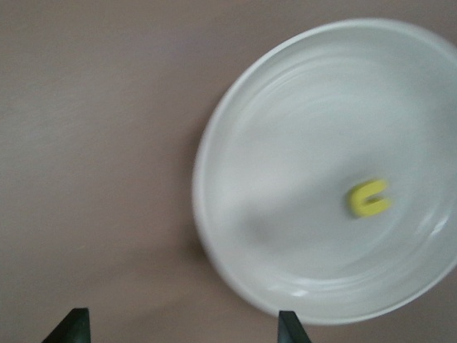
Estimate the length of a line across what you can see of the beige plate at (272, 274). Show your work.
Real size ≈ 19.8 cm
Opposite edges: (331, 24), (331, 324)
Size in the image = 324 - 24 = 300 px
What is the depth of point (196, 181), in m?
0.201
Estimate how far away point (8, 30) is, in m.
0.200
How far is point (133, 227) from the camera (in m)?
0.234
